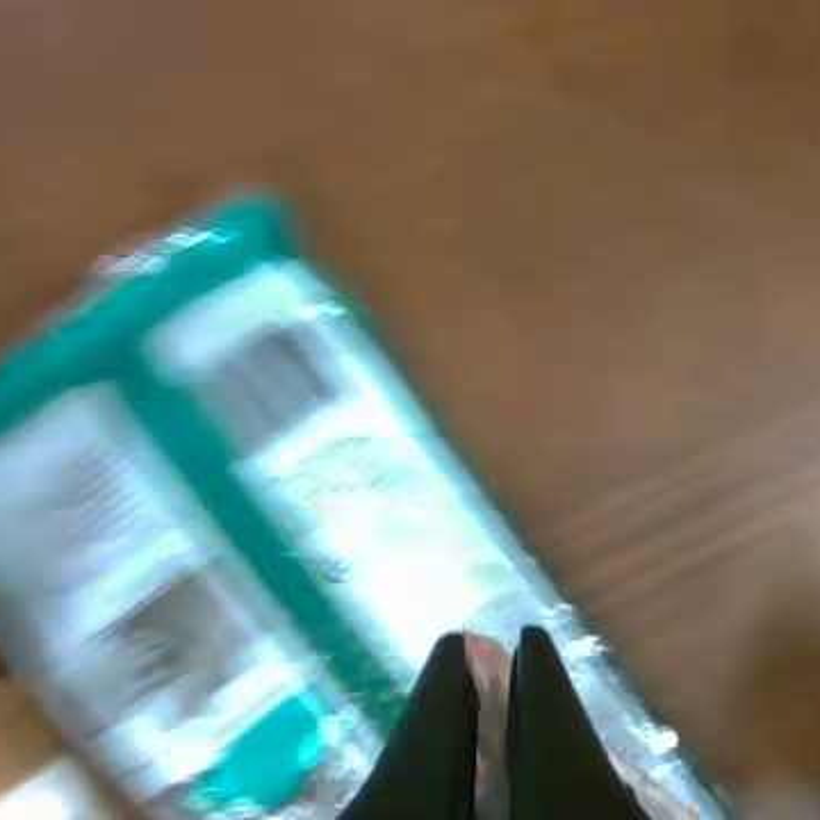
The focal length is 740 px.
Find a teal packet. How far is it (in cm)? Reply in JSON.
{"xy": [212, 534], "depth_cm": 21.9}
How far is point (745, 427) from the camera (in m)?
0.273
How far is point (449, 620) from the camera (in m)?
0.236
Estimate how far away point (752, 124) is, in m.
0.282
